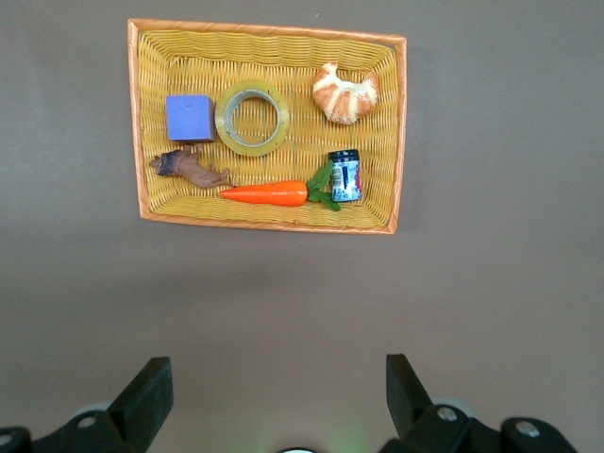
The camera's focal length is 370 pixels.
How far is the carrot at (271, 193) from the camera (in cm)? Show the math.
True span ≈ 14.1 cm
Opposite edges: (220, 193), (307, 193)
Apparent span = 307 - 220 = 87 px
Distance from the camera = focal length * true span / apparent span = 370 * 14.1 / 87 = 60.0 cm
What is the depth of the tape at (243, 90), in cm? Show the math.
True span ≈ 10.9 cm
Opposite edges: (252, 80), (252, 156)
Apparent span = 156 - 80 = 76 px
Distance from the camera = focal length * true span / apparent span = 370 * 10.9 / 76 = 53.1 cm
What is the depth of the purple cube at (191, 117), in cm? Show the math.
True span ≈ 6.6 cm
Opposite edges: (167, 119), (213, 117)
Apparent span = sqrt((213 - 167)^2 + (119 - 117)^2) = 46 px
Distance from the camera = focal length * true span / apparent span = 370 * 6.6 / 46 = 53.1 cm
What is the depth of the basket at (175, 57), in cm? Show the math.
True span ≈ 39.4 cm
Opposite edges: (132, 120), (404, 135)
Apparent span = sqrt((404 - 132)^2 + (135 - 120)^2) = 272 px
Distance from the camera = focal length * true span / apparent span = 370 * 39.4 / 272 = 53.6 cm
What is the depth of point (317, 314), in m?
0.642
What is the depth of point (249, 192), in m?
0.586
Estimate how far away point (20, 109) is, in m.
0.588
